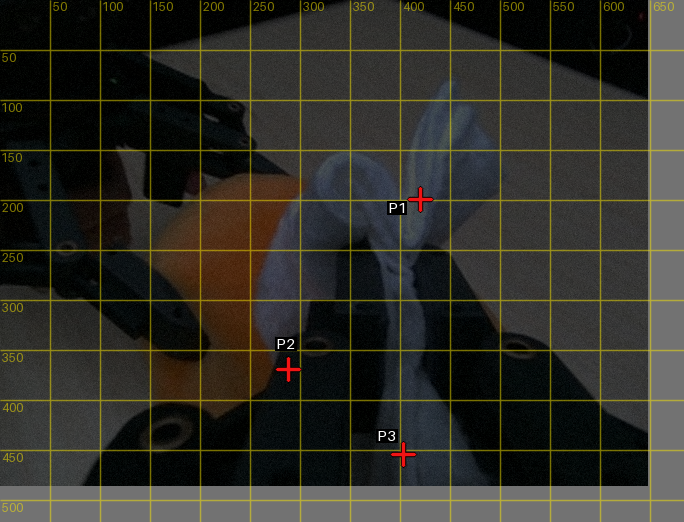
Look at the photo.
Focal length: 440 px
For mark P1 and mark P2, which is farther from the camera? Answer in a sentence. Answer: Measured from the camera, the farther of mark P1 and mark P2 is mark P1.
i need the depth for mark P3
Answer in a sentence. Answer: In this image, the depth of mark P3 is roughly 6.7 cm.
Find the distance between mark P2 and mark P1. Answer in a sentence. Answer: Mark P2 and mark P1 are 5.0 cm apart.
